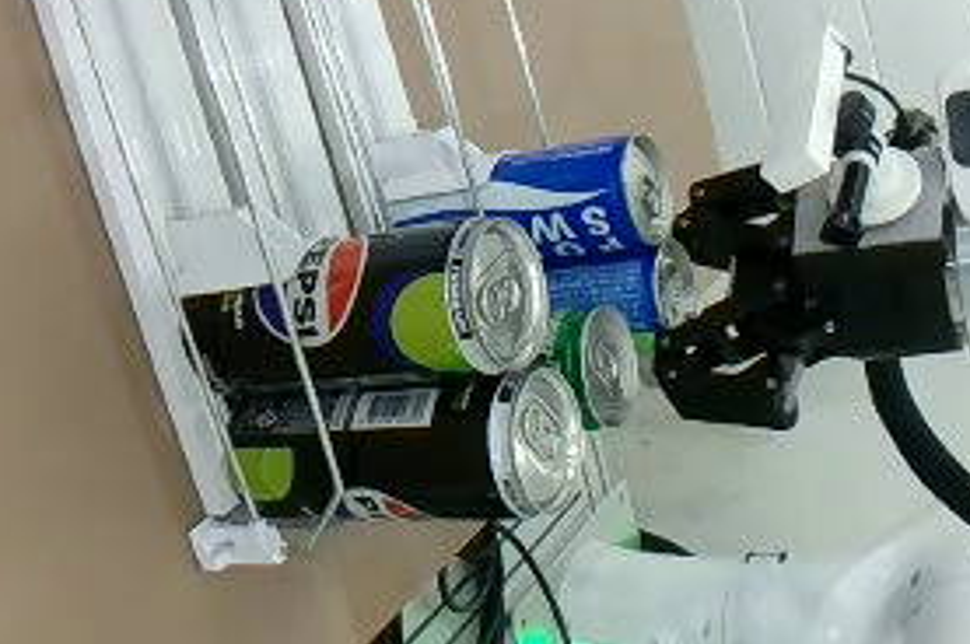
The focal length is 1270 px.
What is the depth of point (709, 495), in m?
2.156
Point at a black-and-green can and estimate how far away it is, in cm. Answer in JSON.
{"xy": [411, 302], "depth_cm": 42.5}
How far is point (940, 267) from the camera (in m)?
0.491
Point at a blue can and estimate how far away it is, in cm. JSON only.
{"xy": [653, 285], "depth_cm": 56.0}
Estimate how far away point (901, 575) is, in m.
0.914
